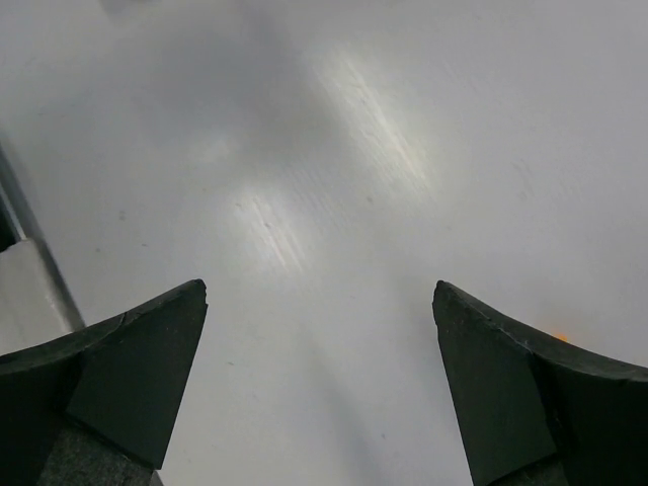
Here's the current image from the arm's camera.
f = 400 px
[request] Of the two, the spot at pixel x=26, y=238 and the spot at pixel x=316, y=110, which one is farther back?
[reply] spot at pixel x=26, y=238
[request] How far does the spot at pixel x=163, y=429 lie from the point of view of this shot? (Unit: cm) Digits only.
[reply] 11.4
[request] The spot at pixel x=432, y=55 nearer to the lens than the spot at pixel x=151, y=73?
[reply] Yep.
